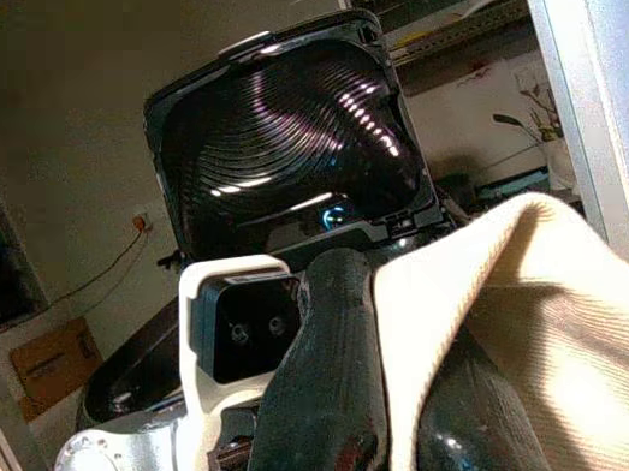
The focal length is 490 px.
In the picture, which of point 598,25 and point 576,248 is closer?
point 576,248

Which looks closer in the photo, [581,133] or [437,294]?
[437,294]

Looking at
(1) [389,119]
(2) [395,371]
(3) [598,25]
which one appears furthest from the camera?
(1) [389,119]

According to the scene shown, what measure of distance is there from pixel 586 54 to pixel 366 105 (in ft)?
1.630

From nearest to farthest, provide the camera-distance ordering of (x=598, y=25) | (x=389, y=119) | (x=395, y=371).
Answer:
(x=395, y=371) → (x=598, y=25) → (x=389, y=119)

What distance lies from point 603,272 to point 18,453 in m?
0.766

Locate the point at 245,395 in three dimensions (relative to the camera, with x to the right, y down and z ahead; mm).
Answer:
(-28, 65, 198)

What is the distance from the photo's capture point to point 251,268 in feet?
0.657

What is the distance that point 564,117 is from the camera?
392 millimetres

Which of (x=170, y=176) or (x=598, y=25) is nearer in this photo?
(x=598, y=25)

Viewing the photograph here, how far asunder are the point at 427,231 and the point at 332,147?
218mm

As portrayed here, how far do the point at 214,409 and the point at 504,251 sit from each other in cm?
14.9

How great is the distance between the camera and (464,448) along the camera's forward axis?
0.178 ft

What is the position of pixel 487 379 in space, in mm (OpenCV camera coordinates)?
(22, 18, 61)

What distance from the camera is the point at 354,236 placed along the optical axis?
854 mm

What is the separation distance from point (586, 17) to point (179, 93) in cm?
74.7

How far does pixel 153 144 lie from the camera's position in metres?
0.953

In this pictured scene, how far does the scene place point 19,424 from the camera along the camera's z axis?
0.668 meters

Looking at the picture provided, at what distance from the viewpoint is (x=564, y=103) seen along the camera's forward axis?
377 mm

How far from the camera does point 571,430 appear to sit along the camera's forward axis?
0.083 m

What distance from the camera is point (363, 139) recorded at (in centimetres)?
82.3

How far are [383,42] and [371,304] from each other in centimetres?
84.2

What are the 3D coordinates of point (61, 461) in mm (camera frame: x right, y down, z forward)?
(-127, 114, 250)
